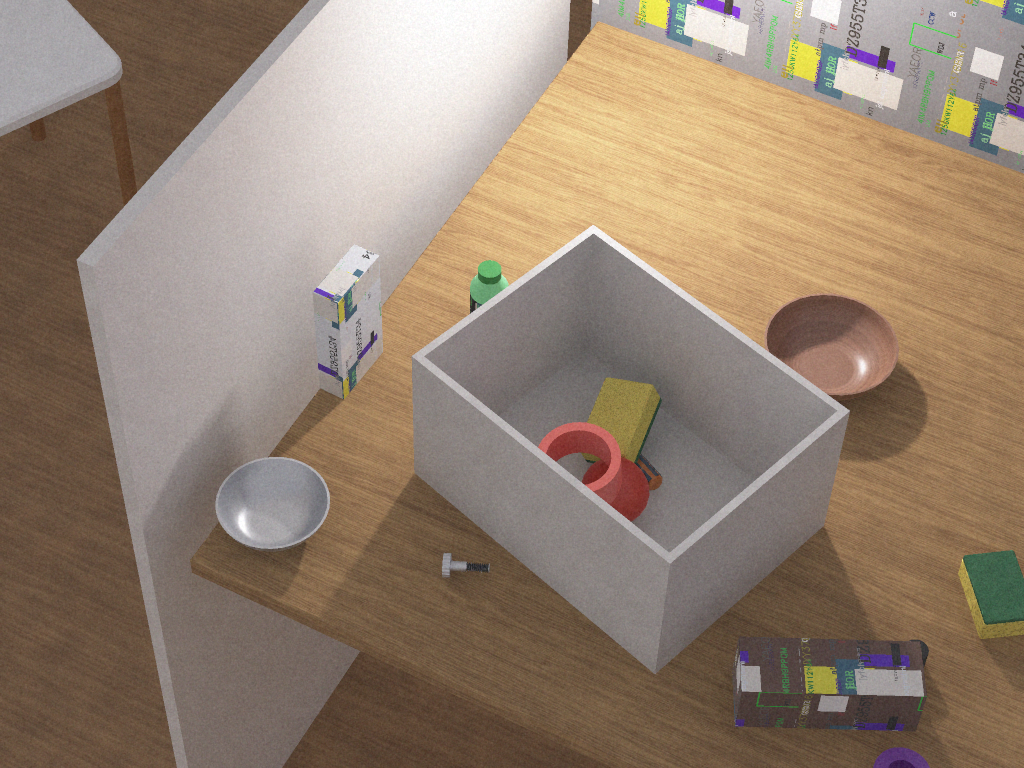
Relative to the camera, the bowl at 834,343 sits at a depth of 9.1 feet.
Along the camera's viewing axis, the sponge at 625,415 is 8.5 feet out.
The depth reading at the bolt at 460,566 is 8.3 feet.
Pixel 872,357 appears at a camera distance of 9.0 feet.
